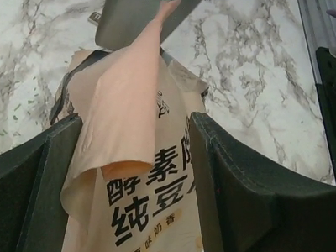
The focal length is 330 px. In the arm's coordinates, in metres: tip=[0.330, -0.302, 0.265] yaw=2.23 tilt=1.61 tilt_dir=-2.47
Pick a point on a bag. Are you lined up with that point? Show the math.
Bag: at (149, 210)
Where the gripper would land if lowered vertically: (135, 120)
Error right in the picture: about 0.018 m
Error up in the picture: about -0.009 m
Picture right, in the arm's axes = (cos(yaw), sin(yaw)) = (cos(2.23), sin(2.23)) = (-0.612, 0.790)
Picture up, in the arm's axes = (-sin(yaw), cos(yaw)) = (-0.790, -0.612)
Move = error right * picture right + error up * picture up = 0.018 * (-0.612, 0.790) + (-0.009) * (-0.790, -0.612) = (-0.004, 0.020) m
Target = tip + move = (0.330, -0.302) + (-0.004, 0.020) = (0.326, -0.282) m
Distance to move = sqrt((-0.004)^2 + 0.020^2) = 0.02040 m
Lined up (within 0.02 m)? 0.02040 >= 0.02, so no
